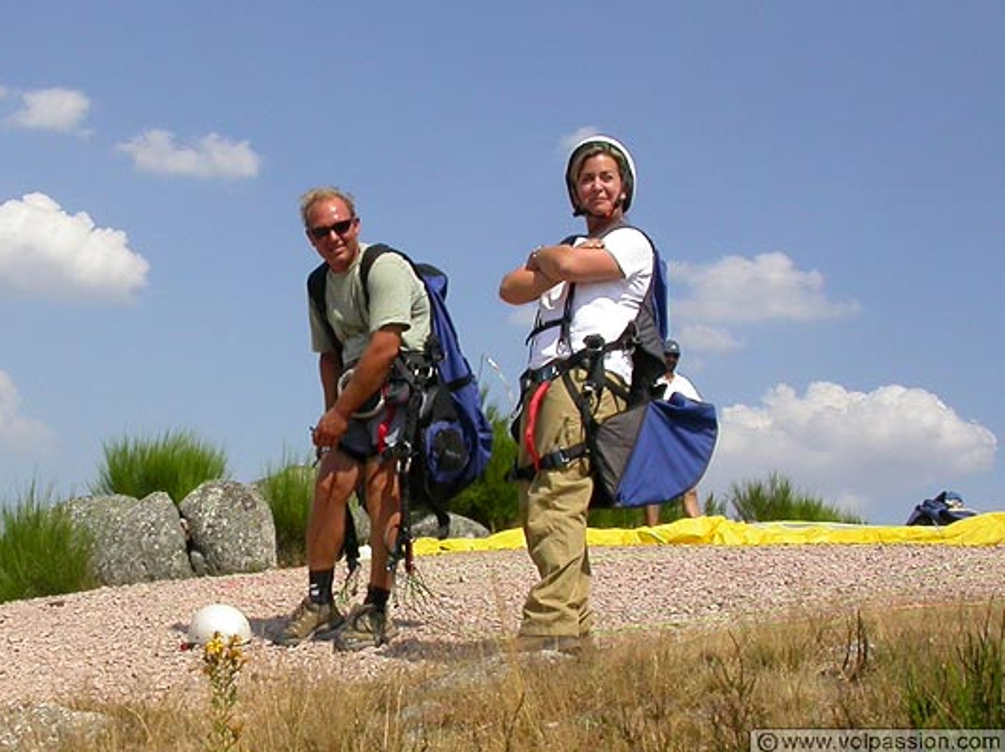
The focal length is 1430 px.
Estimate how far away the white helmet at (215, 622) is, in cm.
677.3
